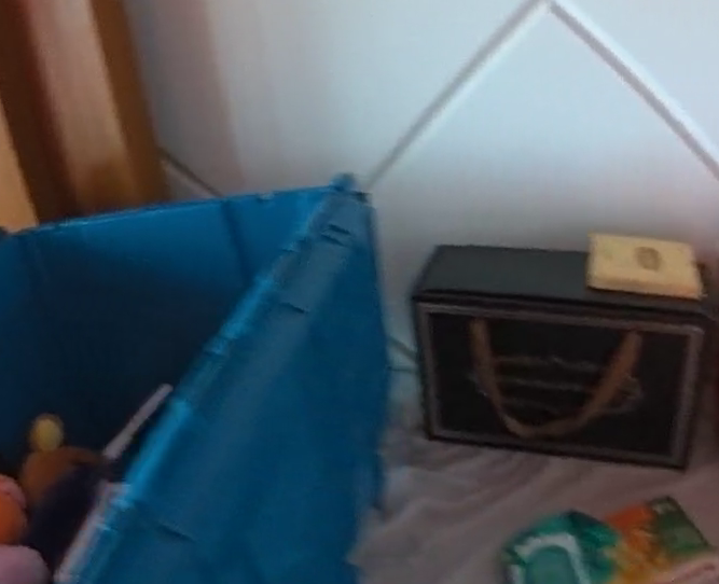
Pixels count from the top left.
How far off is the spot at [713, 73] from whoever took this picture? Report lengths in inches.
22 inches.
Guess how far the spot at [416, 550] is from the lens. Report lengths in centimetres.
55 centimetres.
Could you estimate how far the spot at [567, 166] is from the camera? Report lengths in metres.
0.66 metres.
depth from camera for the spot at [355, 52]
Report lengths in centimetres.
67 centimetres.
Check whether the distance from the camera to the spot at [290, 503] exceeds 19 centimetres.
Yes.
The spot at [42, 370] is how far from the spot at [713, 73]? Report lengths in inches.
30 inches.
